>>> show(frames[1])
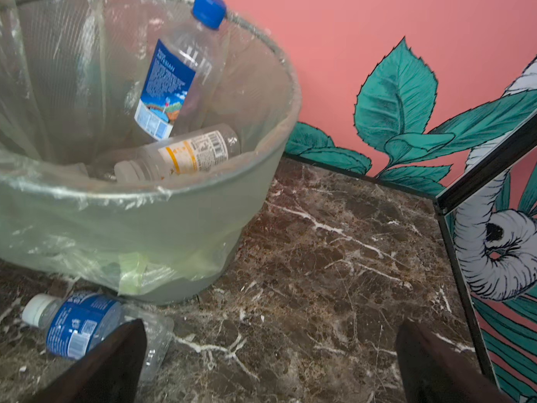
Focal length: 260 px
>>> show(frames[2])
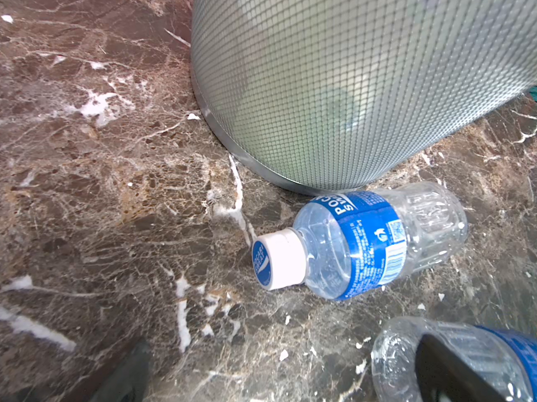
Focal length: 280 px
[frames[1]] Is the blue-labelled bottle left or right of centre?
left
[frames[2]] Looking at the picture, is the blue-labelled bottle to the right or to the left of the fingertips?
right
